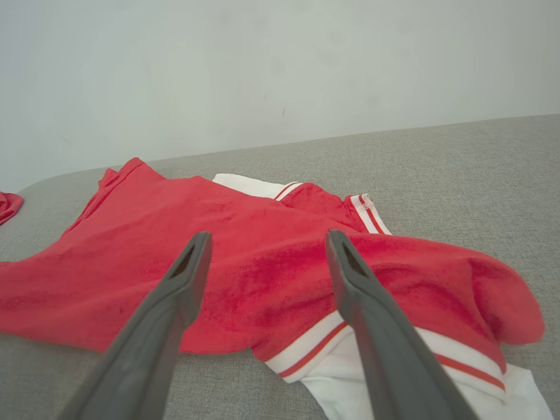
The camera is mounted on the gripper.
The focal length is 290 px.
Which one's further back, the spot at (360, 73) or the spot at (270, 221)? In this photo, of the spot at (360, 73) and the spot at (270, 221), the more distant one is the spot at (360, 73).
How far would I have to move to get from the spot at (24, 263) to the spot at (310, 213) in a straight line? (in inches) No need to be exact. A string stretched from the spot at (24, 263) to the spot at (310, 213) would measure 11 inches.
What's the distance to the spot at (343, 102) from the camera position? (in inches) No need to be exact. The camera is separated from the spot at (343, 102) by 24 inches.
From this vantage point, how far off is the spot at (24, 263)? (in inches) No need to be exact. The spot at (24, 263) sits 10 inches from the camera.
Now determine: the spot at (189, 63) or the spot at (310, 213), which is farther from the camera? From the camera's viewpoint, the farther of the spot at (189, 63) and the spot at (310, 213) is the spot at (189, 63).
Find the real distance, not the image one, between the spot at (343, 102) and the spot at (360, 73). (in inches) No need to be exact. The spot at (343, 102) and the spot at (360, 73) are 2 inches apart.
